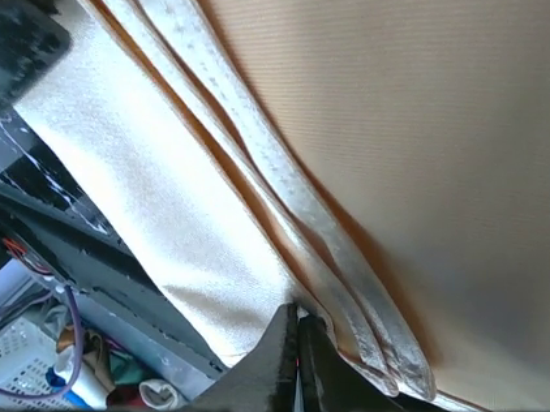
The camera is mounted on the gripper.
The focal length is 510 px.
Which one is more in the foreground, the spot at pixel column 222, row 303 or the spot at pixel column 545, row 339? the spot at pixel column 545, row 339
How much depth separates the spot at pixel column 245, row 7 from the spot at pixel column 220, row 318 in cm? Roughly is fine. ~9 centimeters
what depth is the spot at pixel column 415, row 120 at
I need it in cm. Roughly is fine. ~6 centimeters
Give me the range from the camera to the spot at pixel column 236, row 197. I need it in cm. Roughly is fine. ~11 centimeters
Please tell me the depth of the spot at pixel column 495, row 213 as seen from the camera. I need it in cm. Roughly is fine. ~7 centimeters
